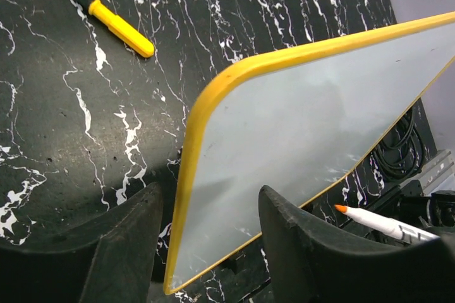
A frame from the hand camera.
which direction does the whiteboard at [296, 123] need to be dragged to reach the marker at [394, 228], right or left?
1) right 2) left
1) right
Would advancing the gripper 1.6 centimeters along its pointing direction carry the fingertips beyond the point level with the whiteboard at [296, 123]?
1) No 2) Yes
1) No
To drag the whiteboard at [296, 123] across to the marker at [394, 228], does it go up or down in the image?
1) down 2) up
1) down
